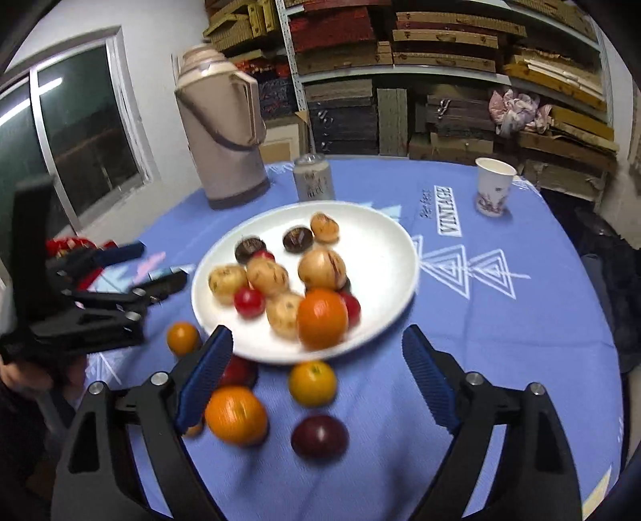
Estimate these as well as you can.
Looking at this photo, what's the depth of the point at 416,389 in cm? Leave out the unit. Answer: 17.1
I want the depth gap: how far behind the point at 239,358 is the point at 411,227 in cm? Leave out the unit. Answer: 15.4
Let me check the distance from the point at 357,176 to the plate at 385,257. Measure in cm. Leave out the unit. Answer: 29.3
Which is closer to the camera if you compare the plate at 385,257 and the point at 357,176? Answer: plate at 385,257
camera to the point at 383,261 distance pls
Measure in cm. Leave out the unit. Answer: 28.2
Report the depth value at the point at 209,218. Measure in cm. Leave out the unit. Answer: 49.1
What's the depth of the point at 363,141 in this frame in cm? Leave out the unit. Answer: 126.8
